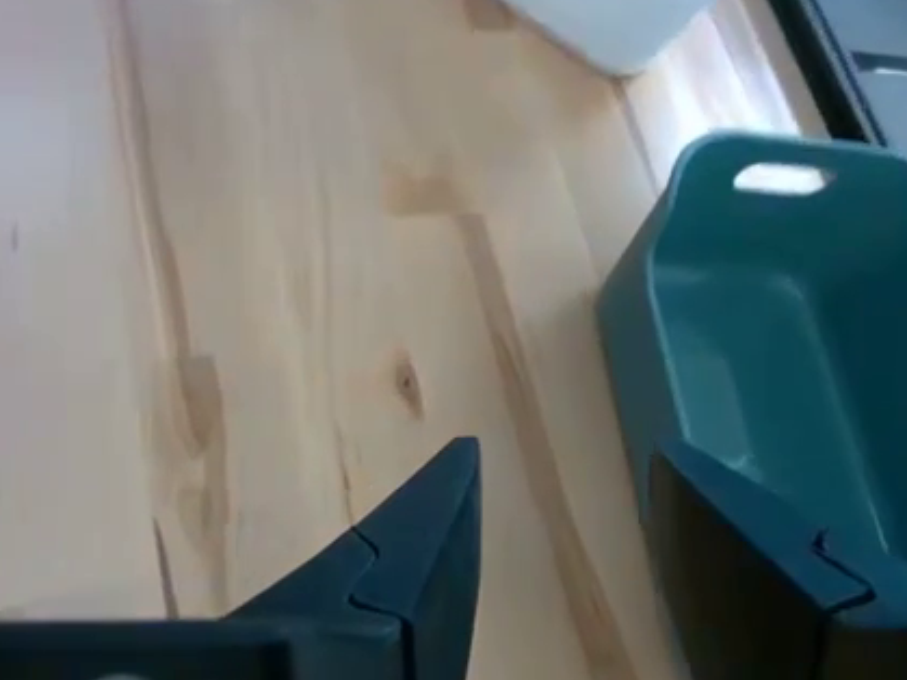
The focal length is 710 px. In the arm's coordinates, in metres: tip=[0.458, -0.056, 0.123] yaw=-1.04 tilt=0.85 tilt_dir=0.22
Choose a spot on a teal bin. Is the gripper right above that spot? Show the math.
Teal bin: pixel (843, 360)
Where the gripper would land: (411, 583)
Offset right in the image: about 0.190 m
Offset up in the image: about 0.104 m
Image right, in the arm's axes = (cos(yaw), sin(yaw)) = (cos(-1.04), sin(-1.04)) = (0.506, -0.862)
Image up, in the arm's axes = (-sin(yaw), cos(yaw)) = (0.862, 0.506)
Move = offset right * image right + offset up * image up = 0.190 * (0.506, -0.862) + 0.104 * (0.862, 0.506) = (0.186, -0.111) m
Target = tip + move = (0.458, -0.056) + (0.186, -0.111) = (0.644, -0.167) m
Distance to move = sqrt(0.186^2 + (-0.111)^2) = 0.217 m
Lined up (within 0.02 m)? 0.217 >= 0.02, so no
